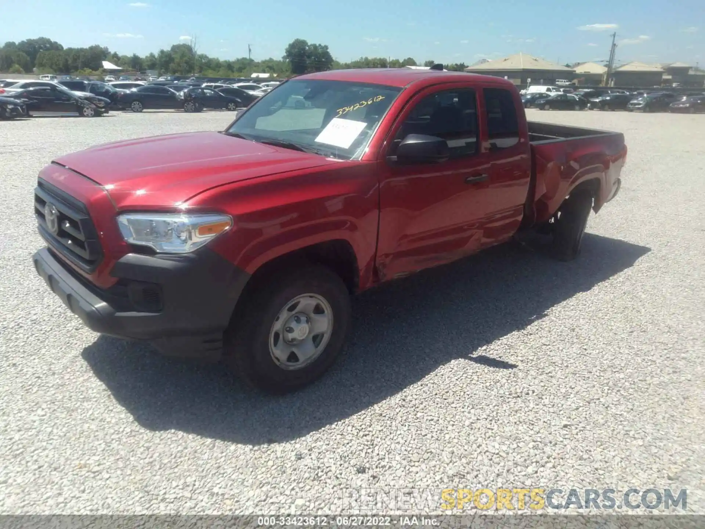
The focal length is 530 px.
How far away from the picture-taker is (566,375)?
3789 millimetres

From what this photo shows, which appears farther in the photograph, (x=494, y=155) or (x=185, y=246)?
(x=494, y=155)

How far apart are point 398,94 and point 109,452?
294 centimetres

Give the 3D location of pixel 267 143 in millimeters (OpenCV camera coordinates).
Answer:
(-625, -891, 3941)

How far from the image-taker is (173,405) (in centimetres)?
327

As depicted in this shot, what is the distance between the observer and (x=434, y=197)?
13.0ft

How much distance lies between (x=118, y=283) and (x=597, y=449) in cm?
283

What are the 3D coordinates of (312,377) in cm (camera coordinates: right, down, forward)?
(-26, 74, 349)

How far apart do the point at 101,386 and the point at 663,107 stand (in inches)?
1886

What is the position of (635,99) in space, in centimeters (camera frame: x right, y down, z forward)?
(2174, -1264, 4094)

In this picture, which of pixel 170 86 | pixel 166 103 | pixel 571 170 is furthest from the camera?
pixel 170 86

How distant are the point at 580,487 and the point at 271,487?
5.22 ft

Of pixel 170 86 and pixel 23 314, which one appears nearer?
pixel 23 314

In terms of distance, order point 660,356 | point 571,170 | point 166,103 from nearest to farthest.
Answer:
point 660,356
point 571,170
point 166,103

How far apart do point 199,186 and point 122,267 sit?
22.9 inches

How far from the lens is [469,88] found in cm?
438

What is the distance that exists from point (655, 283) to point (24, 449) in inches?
226

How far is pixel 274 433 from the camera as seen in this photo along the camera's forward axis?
3068mm

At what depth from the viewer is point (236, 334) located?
308 centimetres

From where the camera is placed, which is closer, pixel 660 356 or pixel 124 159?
pixel 124 159

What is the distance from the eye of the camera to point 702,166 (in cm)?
1378

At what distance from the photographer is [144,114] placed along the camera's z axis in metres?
23.9

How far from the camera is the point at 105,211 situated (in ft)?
9.37
